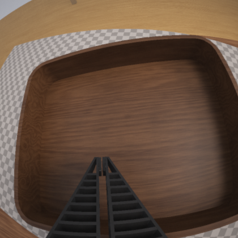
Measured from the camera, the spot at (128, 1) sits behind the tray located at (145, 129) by 1456 millimeters.
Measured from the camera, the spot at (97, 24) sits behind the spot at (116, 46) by 1327 millimeters.
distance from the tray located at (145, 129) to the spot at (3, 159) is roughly 220 millimeters
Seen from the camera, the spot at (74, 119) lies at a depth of 171 millimeters.
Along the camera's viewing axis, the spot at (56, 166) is 153 millimeters out.
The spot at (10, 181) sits 157 millimeters from the camera.
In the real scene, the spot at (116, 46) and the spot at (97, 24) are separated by 1723 millimeters, point to point.
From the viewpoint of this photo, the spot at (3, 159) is 172 millimeters away.
